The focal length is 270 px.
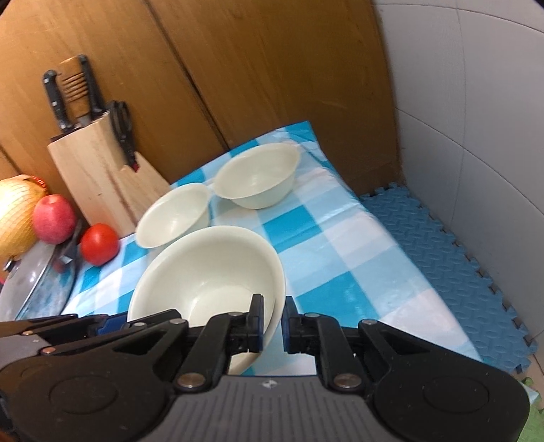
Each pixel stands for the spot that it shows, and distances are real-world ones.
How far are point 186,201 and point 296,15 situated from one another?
1.183 feet

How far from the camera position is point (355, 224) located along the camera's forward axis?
0.882 feet

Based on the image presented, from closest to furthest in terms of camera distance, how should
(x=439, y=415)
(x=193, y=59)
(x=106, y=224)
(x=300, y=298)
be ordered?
1. (x=439, y=415)
2. (x=300, y=298)
3. (x=193, y=59)
4. (x=106, y=224)

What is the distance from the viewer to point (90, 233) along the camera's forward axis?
1.177ft

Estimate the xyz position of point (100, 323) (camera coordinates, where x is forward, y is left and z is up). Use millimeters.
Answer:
(142, 116, -67)

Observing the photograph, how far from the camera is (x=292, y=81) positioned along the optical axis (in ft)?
1.412

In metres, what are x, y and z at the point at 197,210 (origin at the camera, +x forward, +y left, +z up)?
(0.355, 0.102, 0.015)

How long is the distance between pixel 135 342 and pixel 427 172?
0.626 metres

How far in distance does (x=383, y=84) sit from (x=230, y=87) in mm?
317

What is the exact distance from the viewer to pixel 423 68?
1.196 feet

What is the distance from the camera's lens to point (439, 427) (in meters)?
0.032

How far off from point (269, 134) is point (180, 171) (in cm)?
17.9

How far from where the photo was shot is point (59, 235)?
12.81 inches

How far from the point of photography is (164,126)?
41.7 centimetres

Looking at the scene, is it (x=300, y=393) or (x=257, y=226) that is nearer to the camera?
(x=300, y=393)

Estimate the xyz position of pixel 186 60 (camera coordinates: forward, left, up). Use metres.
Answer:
(0.355, 0.135, 0.260)

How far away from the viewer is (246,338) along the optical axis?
0.292 ft

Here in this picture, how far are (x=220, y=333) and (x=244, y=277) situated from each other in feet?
0.332

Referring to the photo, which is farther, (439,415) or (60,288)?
(60,288)

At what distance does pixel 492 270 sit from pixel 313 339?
1.757 feet

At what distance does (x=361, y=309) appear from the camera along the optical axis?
0.202 metres

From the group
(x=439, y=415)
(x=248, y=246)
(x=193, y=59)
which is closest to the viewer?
(x=439, y=415)
